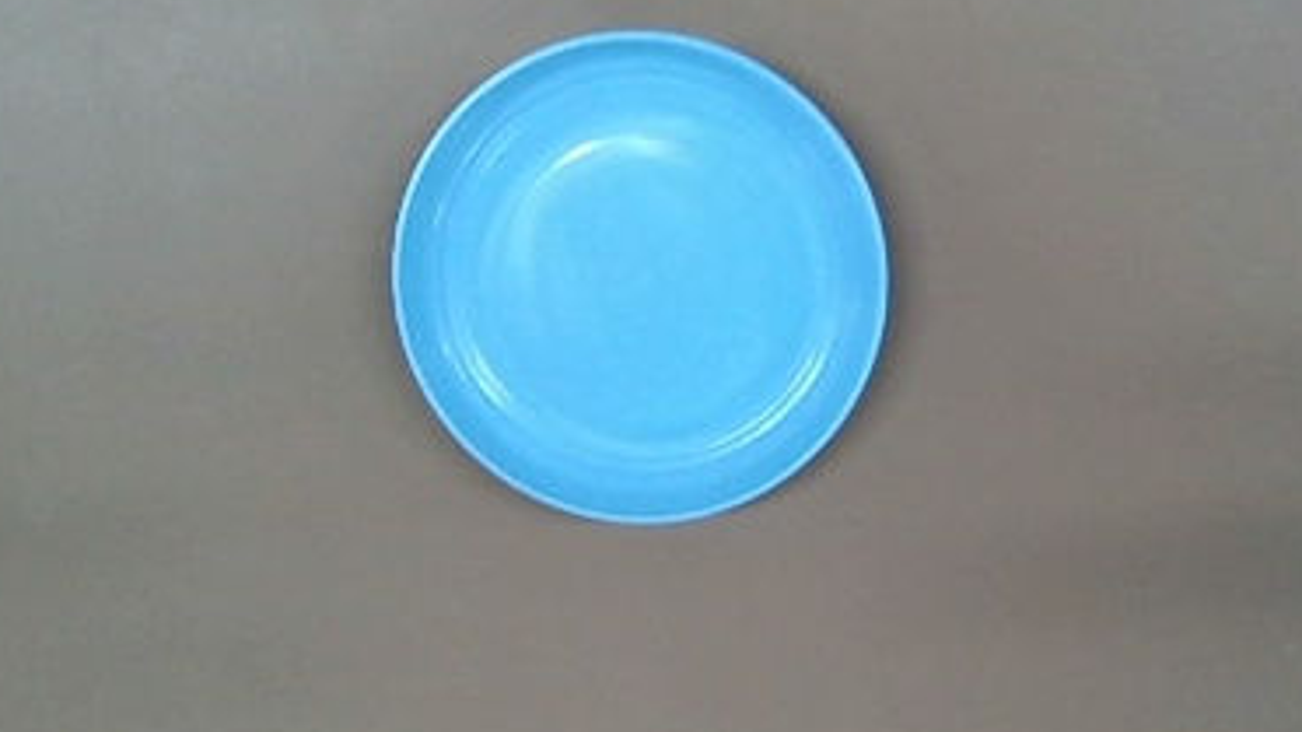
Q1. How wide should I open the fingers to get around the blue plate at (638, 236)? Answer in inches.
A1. about 7.9 inches

